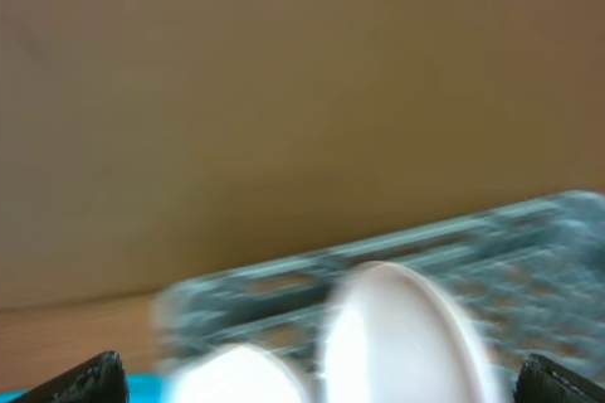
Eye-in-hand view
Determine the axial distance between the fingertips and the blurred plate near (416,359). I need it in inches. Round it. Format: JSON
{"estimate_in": 7}
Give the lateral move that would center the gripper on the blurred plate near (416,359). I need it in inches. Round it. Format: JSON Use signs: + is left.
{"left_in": -3}
